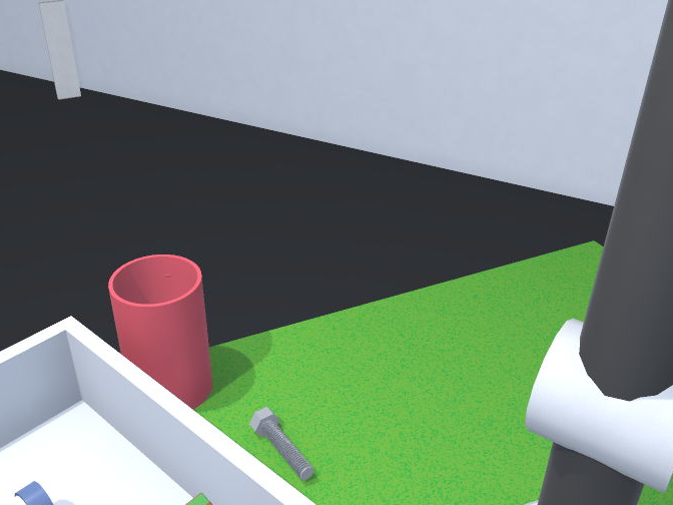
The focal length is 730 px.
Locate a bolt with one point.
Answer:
[280, 441]

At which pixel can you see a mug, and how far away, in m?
[166,326], 0.523 m

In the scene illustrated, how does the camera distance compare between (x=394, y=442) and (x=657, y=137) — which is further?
(x=394, y=442)

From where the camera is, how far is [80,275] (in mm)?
2295

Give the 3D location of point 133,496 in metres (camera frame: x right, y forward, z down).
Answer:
(-0.141, 0.500, 0.170)

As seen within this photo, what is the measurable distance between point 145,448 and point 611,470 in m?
0.320

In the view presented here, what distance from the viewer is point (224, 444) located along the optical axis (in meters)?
0.448

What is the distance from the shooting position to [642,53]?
2.437 m

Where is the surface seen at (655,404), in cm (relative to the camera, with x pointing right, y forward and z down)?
(14.4, 33.5, 6.9)

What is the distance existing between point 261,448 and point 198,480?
72 mm

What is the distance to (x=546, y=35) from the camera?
254.9cm

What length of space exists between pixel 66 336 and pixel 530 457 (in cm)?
35.9

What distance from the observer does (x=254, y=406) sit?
0.581 meters

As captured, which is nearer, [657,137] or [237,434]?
[657,137]

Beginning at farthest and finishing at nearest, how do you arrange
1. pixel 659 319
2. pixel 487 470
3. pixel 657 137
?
1. pixel 487 470
2. pixel 659 319
3. pixel 657 137

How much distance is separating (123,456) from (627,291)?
37.7 centimetres

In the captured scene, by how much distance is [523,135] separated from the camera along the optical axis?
276.1 cm

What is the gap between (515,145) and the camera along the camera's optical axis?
279.4 centimetres

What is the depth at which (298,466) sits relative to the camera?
1.683 feet
